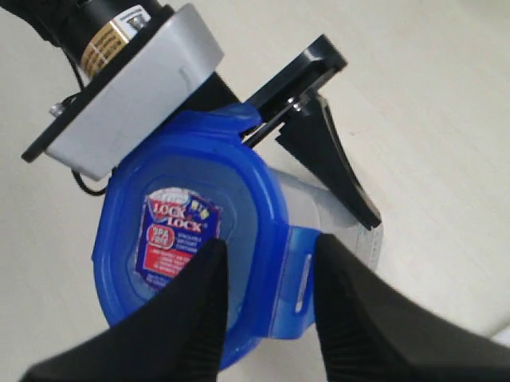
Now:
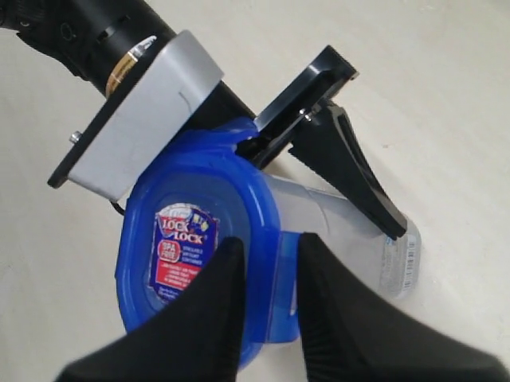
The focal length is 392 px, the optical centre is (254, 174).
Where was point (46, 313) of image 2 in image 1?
out of view
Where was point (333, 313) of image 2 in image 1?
on the gripper
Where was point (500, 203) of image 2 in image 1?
[450, 193]
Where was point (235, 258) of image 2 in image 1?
on the gripper
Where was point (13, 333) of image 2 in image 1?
out of view
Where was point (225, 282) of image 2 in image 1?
on the gripper
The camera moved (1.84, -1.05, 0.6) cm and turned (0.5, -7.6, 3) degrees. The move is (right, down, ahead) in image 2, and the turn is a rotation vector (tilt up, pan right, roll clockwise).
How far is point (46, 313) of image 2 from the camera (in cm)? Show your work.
In image 1: out of view, so can't triangulate
Depth by eye ≈ 34.8 cm
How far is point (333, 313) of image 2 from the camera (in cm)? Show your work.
In image 1: it moves with the camera, so can't triangulate
Depth by eye ≈ 7.3 cm
